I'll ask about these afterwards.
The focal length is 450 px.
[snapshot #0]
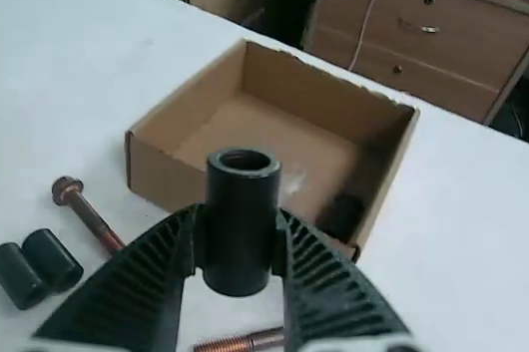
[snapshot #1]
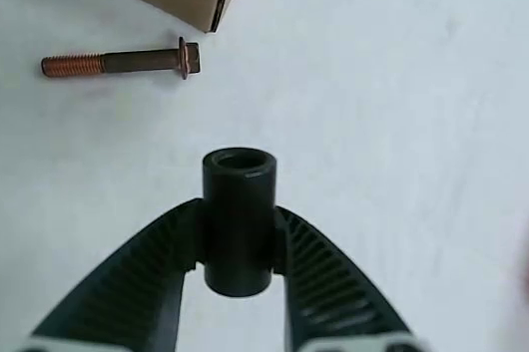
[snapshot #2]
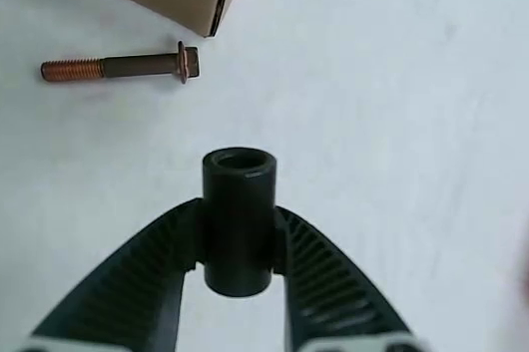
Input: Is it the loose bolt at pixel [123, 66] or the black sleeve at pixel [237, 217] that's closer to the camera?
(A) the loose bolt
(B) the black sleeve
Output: B
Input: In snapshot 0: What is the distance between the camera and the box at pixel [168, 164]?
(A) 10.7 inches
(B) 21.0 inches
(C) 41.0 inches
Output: A
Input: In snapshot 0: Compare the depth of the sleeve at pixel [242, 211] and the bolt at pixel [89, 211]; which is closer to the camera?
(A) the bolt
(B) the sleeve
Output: B
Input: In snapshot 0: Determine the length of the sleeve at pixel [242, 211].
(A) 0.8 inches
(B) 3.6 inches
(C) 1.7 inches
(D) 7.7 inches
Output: C
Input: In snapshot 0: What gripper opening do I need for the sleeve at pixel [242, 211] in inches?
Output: 0.9 inches.
